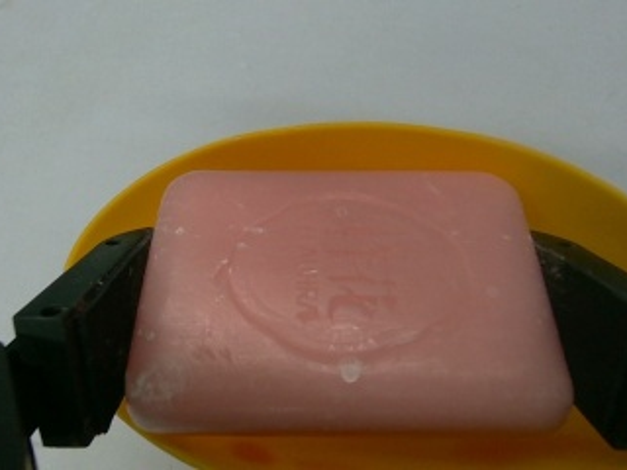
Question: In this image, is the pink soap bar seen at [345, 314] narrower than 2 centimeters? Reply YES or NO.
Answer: NO

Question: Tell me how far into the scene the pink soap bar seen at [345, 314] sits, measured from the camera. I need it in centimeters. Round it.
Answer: 7 centimeters

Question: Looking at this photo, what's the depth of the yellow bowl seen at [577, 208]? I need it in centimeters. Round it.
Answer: 9 centimeters

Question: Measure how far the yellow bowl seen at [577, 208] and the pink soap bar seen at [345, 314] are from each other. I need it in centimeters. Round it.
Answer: 5 centimeters

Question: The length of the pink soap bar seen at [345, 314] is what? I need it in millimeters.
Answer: 74 millimeters

